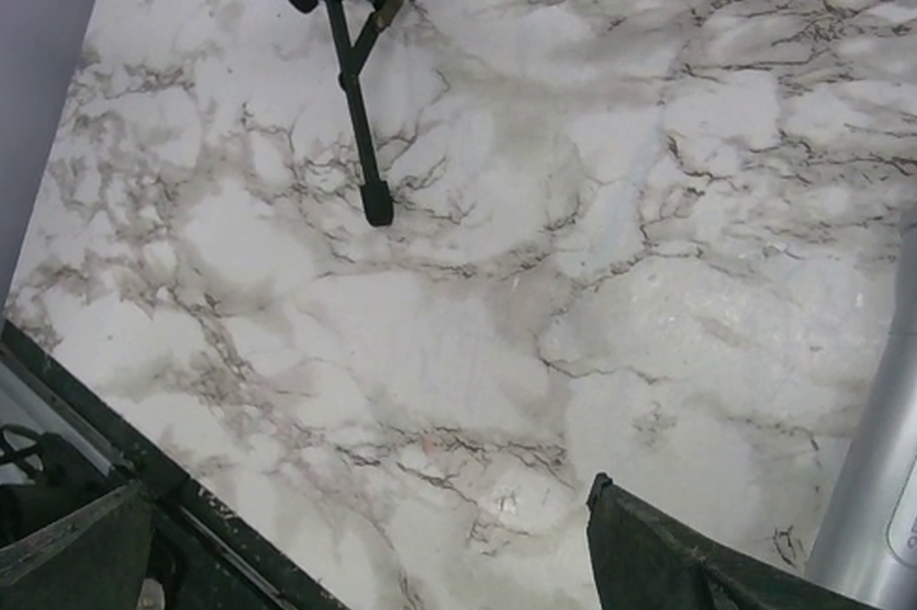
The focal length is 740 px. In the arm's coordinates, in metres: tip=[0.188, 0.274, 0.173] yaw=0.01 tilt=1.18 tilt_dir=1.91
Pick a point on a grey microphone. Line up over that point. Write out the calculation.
Grey microphone: at (888, 540)
Going straight down, the gripper lands at: (649, 524)
Error right in the image ≈ 0.077 m
Error up in the image ≈ -0.008 m
Image right, in the arm's axes = (cos(yaw), sin(yaw)) = (cos(0.01), sin(0.01)) = (1.000, 0.010)
Image up, in the arm's axes = (-sin(yaw), cos(yaw)) = (-0.010, 1.000)
Move = error right × image right + error up × image up = 0.077 × (1.000, 0.010) + (-0.008) × (-0.010, 1.000) = (0.077, -0.007) m
Target = tip + move = (0.188, 0.274) + (0.077, -0.007) = (0.265, 0.267) m
Length of the move = √(0.077² + (-0.007)²) = 0.077 m
Lined up before moving (within 0.02 m)? 0.077 ≥ 0.02, so no
